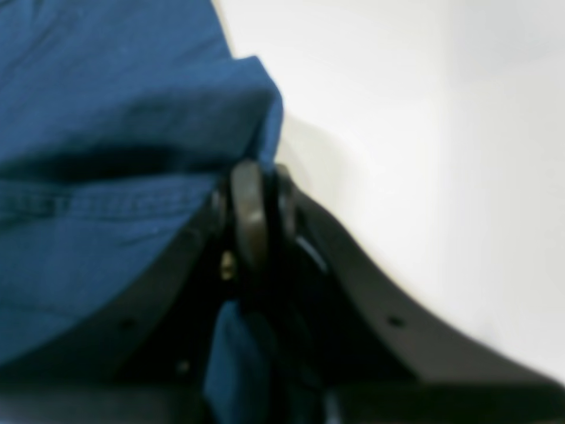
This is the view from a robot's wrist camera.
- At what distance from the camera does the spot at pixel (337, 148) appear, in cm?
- I'd estimate 11.7 cm.
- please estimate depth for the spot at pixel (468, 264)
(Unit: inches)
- 4.1 in or so.
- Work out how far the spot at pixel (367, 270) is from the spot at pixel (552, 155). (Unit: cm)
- approx 8.4 cm
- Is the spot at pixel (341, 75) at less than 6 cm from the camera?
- no
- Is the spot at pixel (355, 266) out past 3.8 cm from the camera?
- yes
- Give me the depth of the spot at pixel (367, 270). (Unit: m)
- About 0.072 m.
